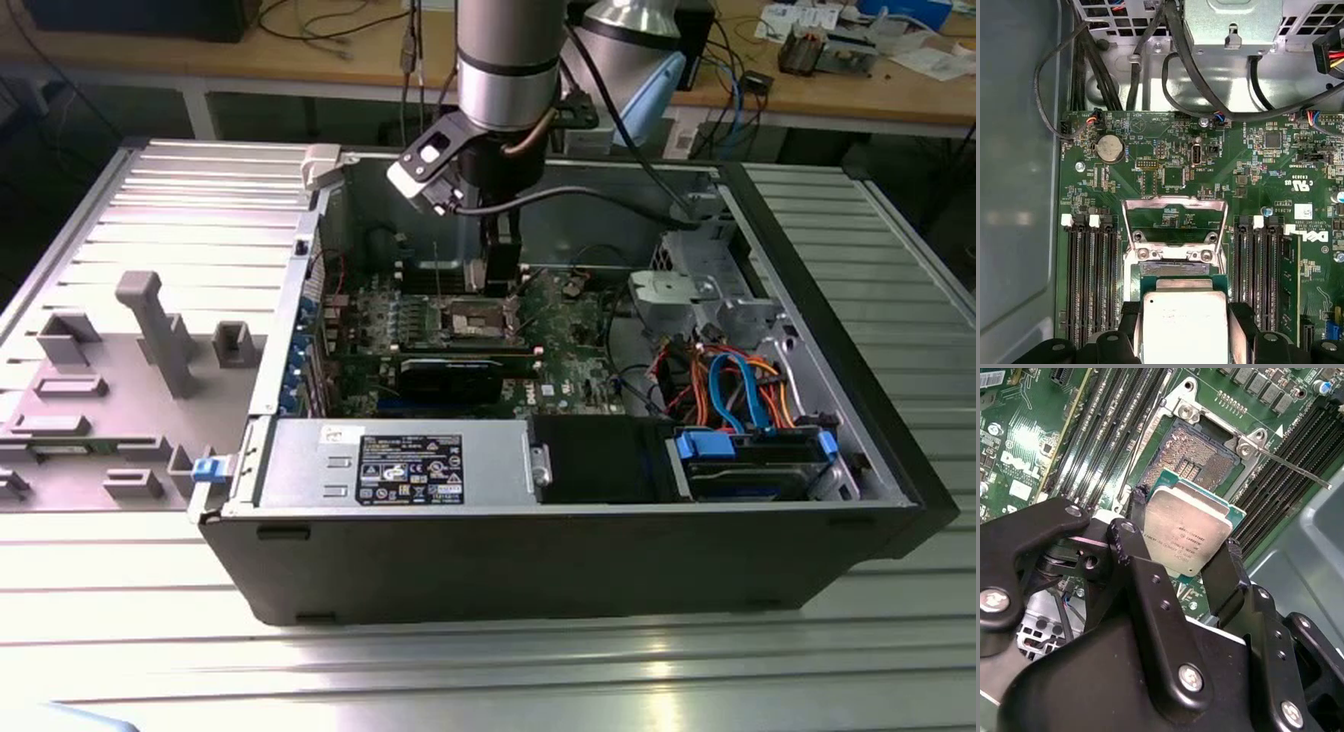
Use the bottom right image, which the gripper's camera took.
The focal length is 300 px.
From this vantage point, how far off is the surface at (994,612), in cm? 5.8
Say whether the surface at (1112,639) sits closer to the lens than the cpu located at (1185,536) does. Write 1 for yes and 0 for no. 1
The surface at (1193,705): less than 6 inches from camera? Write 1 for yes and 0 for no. 1
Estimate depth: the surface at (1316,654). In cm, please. 10.2
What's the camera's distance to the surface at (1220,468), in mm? 204
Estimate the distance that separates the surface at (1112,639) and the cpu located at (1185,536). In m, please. 0.088
